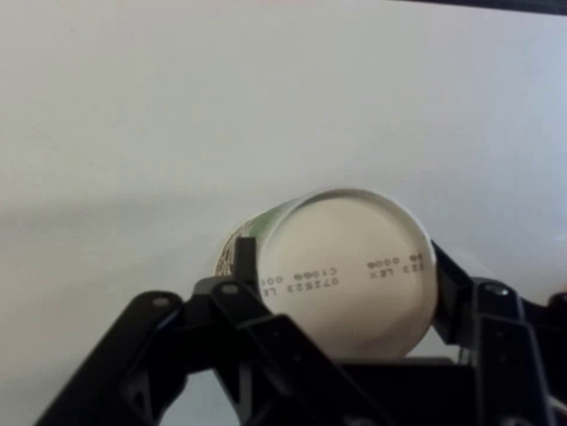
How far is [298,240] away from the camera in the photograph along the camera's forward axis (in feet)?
0.501

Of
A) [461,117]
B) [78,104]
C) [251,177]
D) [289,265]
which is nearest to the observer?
[289,265]

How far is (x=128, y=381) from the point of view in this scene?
0.085 metres

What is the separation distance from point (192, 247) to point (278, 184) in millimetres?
71

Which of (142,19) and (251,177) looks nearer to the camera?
(142,19)

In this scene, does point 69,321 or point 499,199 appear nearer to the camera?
point 69,321

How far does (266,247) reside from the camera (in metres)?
0.150

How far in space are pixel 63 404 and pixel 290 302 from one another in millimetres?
84

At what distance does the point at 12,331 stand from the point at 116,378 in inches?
7.44

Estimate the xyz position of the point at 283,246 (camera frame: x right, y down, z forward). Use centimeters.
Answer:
(0.0, 1.2, 15.2)

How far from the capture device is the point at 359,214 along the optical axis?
158mm

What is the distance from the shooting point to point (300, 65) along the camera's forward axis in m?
0.283

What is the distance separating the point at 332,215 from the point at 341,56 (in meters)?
0.177

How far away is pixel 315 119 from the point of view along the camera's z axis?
295mm

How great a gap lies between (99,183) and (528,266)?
396 millimetres

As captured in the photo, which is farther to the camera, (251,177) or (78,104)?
(251,177)

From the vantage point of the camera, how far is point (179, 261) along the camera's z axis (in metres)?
0.268

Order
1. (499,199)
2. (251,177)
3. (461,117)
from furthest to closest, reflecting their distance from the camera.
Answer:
(499,199), (461,117), (251,177)

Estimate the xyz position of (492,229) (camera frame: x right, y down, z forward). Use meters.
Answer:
(0.185, 0.015, 0.400)

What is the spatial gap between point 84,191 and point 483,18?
0.320 meters

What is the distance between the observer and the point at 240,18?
259 mm

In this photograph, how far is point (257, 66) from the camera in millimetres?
269

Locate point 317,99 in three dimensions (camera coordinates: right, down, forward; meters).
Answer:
(0.022, -0.076, 0.293)
